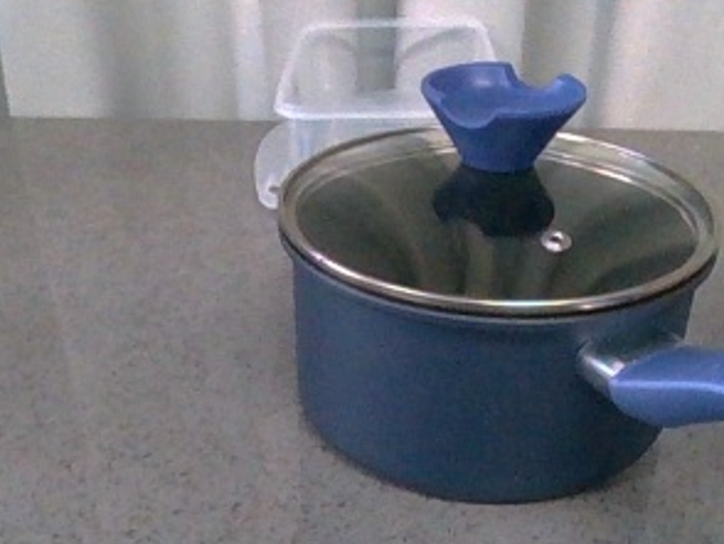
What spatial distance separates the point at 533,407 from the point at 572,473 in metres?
0.039

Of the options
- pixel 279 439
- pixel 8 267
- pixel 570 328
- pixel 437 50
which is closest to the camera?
pixel 570 328

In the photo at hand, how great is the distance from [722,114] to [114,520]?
1.910ft

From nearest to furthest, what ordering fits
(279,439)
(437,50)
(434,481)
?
1. (434,481)
2. (279,439)
3. (437,50)

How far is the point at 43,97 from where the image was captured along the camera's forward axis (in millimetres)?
785

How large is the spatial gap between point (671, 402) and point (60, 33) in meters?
0.605

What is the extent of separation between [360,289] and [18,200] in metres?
0.374

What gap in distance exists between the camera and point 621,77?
0.760m

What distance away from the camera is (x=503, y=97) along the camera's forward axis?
388mm

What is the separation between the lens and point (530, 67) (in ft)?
2.485

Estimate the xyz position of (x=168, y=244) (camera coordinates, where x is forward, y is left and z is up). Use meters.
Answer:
(0.582, 0.114, 0.015)

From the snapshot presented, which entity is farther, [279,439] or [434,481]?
[279,439]

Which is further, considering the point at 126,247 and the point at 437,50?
the point at 437,50

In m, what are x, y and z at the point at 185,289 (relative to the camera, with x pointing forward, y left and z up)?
(0.530, 0.095, -0.010)

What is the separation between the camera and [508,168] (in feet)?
1.259

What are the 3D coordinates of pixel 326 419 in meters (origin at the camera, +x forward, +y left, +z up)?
(0.393, 0.014, -0.060)

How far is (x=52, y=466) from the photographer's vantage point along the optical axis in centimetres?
39.1

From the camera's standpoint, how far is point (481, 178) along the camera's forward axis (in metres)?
0.397

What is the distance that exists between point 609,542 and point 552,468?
0.034m

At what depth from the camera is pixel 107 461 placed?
1.288ft

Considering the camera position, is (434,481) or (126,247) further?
(126,247)

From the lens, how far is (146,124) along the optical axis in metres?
0.778

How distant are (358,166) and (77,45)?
413mm
